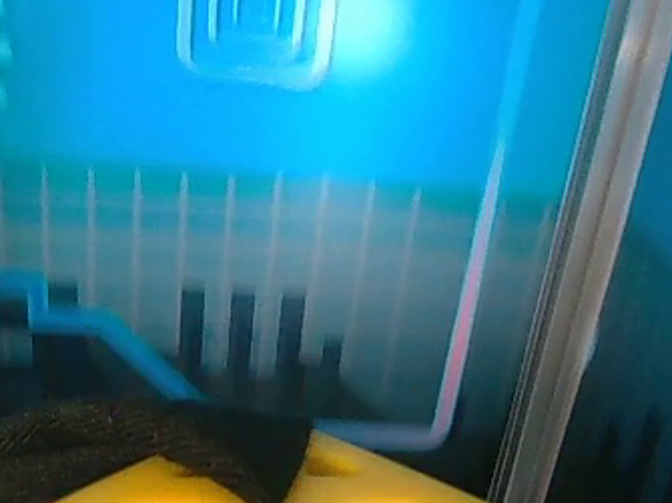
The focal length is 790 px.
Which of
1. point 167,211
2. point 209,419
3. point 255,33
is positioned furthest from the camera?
point 167,211

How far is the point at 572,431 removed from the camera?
2.332 feet

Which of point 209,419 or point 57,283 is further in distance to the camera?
point 57,283

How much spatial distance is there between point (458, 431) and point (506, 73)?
1.117ft

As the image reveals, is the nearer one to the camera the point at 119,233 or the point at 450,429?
the point at 119,233

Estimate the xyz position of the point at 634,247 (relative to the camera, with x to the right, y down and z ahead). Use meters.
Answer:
(0.224, -0.004, 0.619)

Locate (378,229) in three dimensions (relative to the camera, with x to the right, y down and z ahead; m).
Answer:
(0.033, -0.019, 0.653)

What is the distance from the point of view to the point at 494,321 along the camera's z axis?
70.4 cm

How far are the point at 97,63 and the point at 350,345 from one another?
32.3 centimetres

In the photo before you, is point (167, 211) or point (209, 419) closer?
point (209, 419)

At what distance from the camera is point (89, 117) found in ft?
1.92

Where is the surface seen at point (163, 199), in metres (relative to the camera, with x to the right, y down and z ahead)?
(-0.139, -0.042, 0.622)

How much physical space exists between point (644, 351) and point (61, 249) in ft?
1.50

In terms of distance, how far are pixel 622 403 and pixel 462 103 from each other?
0.26 m

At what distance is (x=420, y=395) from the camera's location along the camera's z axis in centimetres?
73.5

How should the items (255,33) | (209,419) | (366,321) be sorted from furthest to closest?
(366,321) → (255,33) → (209,419)

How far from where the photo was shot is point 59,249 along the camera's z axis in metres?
0.63

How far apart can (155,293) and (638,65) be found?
0.42 metres

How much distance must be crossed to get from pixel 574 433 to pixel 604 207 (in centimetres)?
20.7

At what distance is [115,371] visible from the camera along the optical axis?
69.4 cm

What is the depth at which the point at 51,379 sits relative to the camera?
2.265 ft

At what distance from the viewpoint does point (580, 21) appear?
586 millimetres

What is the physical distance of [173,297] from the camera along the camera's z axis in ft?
2.18
